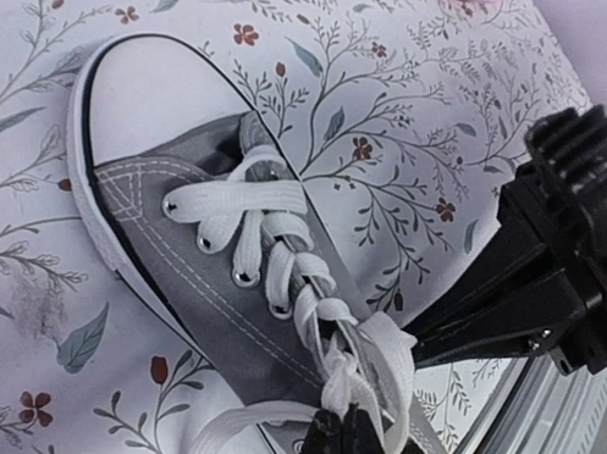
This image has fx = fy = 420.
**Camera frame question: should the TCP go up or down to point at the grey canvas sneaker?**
up

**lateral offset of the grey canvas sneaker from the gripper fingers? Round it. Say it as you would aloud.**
left: five centimetres

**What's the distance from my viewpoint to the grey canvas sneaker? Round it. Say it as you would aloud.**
twelve centimetres

